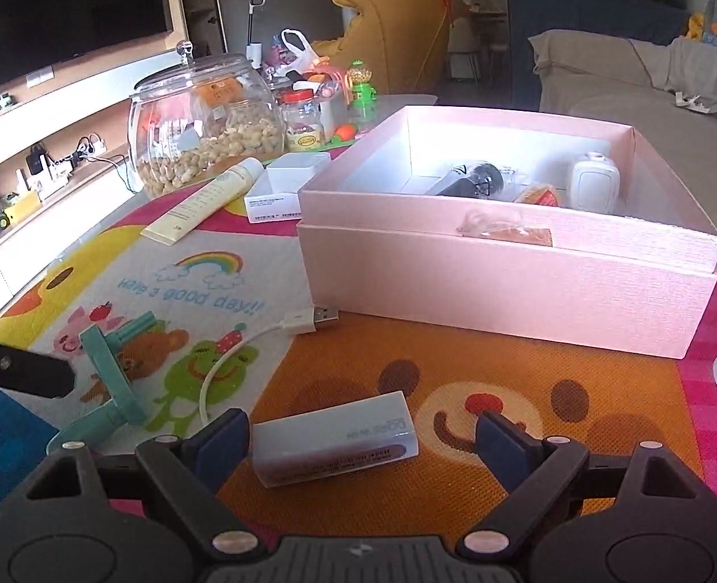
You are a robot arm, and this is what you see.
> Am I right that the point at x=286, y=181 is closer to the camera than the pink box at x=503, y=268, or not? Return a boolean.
false
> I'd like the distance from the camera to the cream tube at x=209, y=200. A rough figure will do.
Depth: 35 cm.
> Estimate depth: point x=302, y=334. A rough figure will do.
Its depth is about 22 cm.
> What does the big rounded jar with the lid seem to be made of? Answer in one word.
Glass
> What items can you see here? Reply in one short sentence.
I can see a pink box, a small white box, a USB cable, a cream tube, a teal plastic item and a lidded jar on a colourful cloth.
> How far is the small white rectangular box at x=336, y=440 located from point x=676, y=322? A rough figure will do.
17 cm or so.
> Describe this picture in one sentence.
A black two-fingered gripper is held over a table with a bright cartoon-animal cloth and various household items, with a living room behind it.
